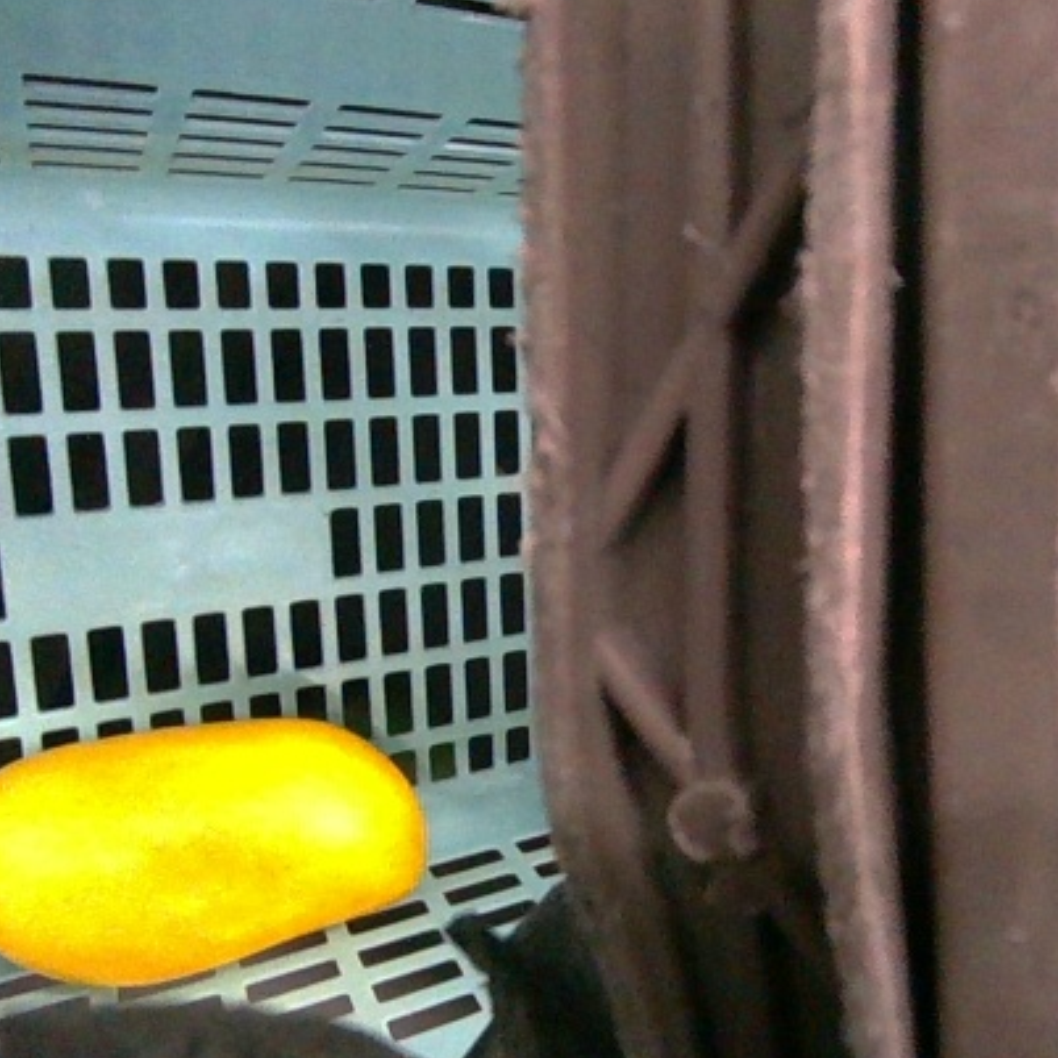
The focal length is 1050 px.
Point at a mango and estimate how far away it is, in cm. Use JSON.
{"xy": [188, 851], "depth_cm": 25.6}
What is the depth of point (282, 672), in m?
0.308
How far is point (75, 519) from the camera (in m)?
0.278
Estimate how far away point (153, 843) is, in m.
0.254
